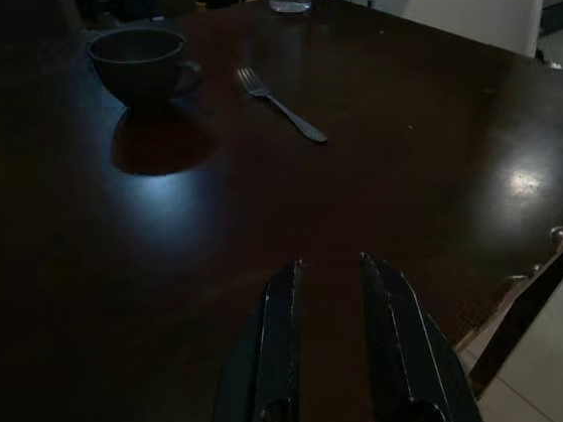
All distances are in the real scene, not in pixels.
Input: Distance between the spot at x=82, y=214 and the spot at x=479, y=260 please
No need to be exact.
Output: around 305 mm
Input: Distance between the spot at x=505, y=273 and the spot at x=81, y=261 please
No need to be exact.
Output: around 296 mm
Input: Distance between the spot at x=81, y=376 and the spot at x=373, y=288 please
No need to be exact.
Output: around 197 mm
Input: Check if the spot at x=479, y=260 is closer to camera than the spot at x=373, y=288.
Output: no
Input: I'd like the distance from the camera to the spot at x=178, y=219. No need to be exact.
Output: around 325 mm
